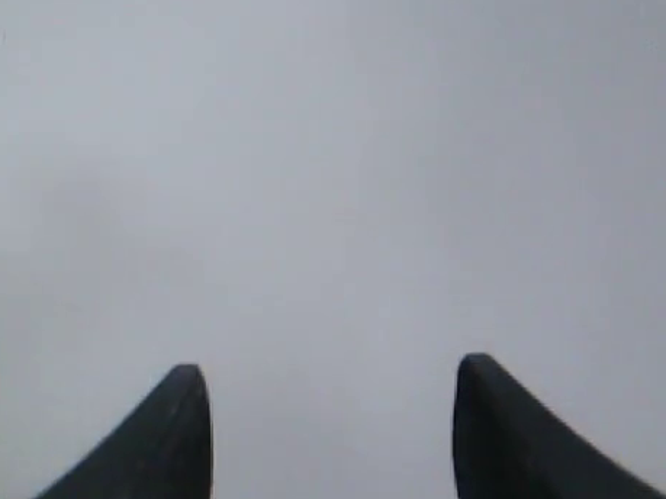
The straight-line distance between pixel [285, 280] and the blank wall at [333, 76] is fourteen centimetres.
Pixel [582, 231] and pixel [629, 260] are four centimetres apart.
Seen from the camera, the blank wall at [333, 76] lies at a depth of forty-seven centimetres.
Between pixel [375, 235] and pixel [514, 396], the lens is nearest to pixel [514, 396].
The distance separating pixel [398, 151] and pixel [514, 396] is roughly thirty-eight centimetres.
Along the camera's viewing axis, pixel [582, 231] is forty-eight centimetres out.
